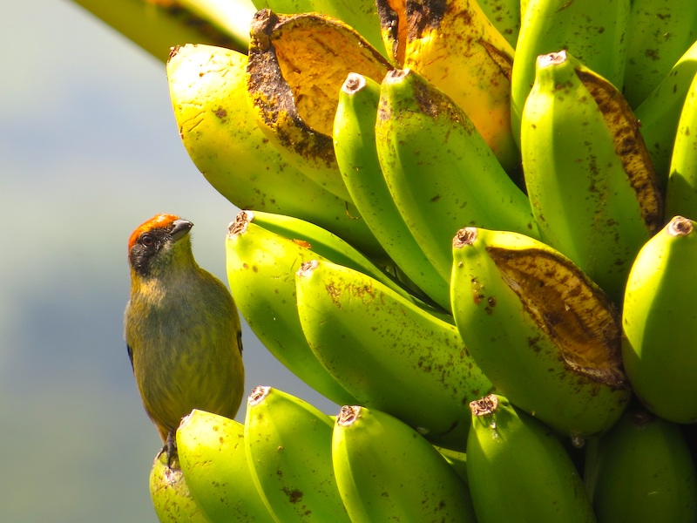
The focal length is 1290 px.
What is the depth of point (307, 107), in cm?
75.7
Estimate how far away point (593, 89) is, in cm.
63.8
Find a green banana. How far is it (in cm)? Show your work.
Pixel: (587, 171)
Edges: (554, 52), (620, 300)
Span in the image = √((620 − 554)² + (300 − 52)²) = 257 px
Real span ≈ 12.7 cm
Distance = focal length × real span / span in the image = 1290 × 12.7 / 257 = 63.7 cm
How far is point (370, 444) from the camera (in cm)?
65.3
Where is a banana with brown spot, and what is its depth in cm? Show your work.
Pixel: (539, 330)
Edges: (463, 229), (611, 424)
Span in the image = √((611 − 463)² + (424 − 229)²) = 245 px
Real span ≈ 11.8 cm
Distance = focal length × real span / span in the image = 1290 × 11.8 / 245 = 62.1 cm
